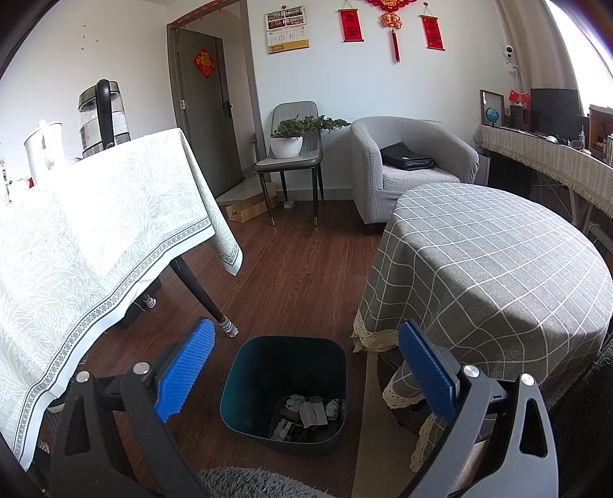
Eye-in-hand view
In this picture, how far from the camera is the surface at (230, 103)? approximately 235.3 cm
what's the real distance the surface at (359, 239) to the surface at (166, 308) approximately 109.3 cm
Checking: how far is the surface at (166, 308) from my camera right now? approximately 97.9 cm
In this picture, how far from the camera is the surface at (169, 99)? approximately 158.3 cm
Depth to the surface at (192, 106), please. approximately 184.4 cm
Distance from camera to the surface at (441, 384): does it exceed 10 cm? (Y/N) N
